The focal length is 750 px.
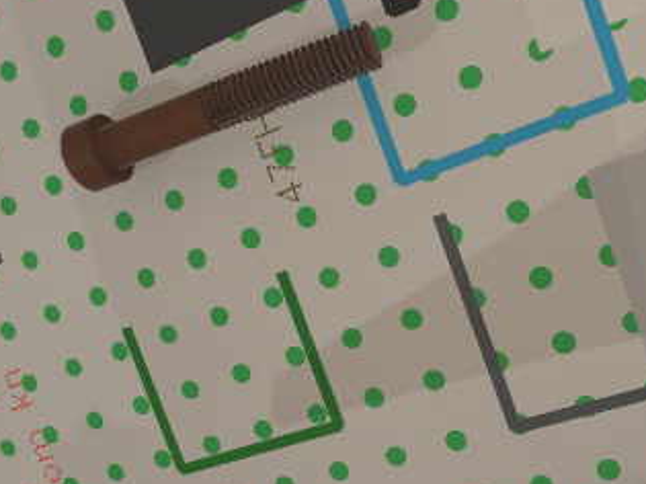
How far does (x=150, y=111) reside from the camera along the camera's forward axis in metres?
0.127

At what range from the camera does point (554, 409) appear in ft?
0.400

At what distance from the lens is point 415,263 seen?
126 mm

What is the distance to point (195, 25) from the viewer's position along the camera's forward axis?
13.3 cm

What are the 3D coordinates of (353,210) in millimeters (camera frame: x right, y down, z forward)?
(5, -5, 128)

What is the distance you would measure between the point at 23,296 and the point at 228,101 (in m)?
0.062

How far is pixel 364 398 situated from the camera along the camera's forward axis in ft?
0.432

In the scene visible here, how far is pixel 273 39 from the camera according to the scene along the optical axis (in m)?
0.129

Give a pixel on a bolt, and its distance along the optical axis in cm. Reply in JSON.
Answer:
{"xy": [214, 107], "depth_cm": 12.3}

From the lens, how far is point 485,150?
0.121 m

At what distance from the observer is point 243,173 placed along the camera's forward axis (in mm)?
133

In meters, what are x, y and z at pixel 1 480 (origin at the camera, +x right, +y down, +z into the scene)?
(-0.068, 0.051, 0.158)
